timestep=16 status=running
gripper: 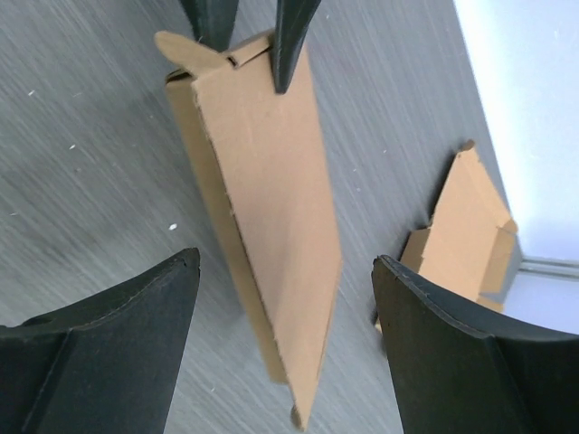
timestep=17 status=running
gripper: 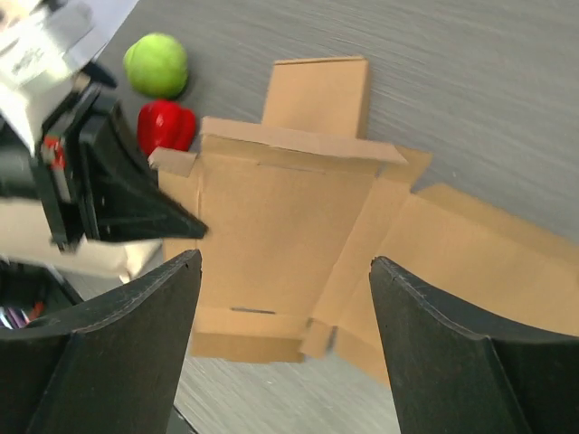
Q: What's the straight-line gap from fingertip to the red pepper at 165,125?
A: 16.6 inches
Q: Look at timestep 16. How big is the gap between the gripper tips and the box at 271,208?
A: 1.2 inches
